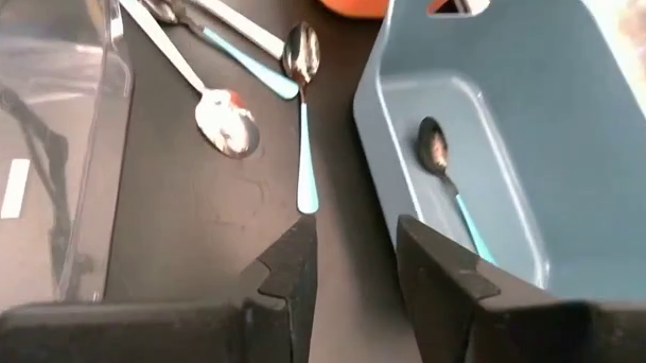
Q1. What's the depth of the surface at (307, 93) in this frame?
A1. 12.5 in

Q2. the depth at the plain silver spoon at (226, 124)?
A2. 11.2 in

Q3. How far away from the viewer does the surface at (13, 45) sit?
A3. 10.1 in

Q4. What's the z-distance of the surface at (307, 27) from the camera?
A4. 12.2 in

